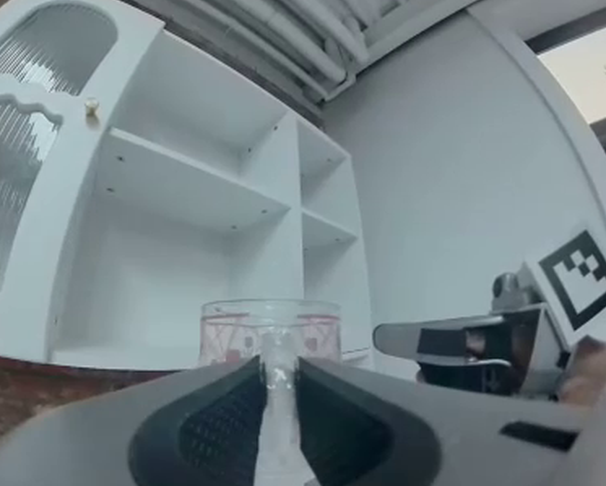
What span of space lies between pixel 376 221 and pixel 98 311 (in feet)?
3.559

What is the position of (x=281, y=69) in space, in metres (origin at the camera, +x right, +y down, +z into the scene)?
(-0.107, -1.031, 1.262)

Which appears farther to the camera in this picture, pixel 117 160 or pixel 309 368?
pixel 117 160

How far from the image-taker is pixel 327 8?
84.1 cm

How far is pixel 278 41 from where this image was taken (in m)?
1.067

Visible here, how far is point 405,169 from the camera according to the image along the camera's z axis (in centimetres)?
108.3

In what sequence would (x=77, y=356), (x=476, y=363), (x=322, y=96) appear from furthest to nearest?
(x=322, y=96) → (x=77, y=356) → (x=476, y=363)

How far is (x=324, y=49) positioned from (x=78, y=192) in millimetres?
1611

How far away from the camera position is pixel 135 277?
0.475 metres

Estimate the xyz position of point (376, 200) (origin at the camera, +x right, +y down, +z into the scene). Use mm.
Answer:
(353, -202, 1158)

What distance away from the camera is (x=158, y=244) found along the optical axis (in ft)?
1.742

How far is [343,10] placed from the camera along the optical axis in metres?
1.117

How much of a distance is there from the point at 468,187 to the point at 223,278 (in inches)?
37.59

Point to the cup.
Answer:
(270, 330)

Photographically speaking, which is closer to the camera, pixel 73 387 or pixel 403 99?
pixel 73 387

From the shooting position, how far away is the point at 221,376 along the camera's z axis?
0.285 feet

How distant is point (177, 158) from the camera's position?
36.4 cm

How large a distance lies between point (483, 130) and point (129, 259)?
4.270 ft
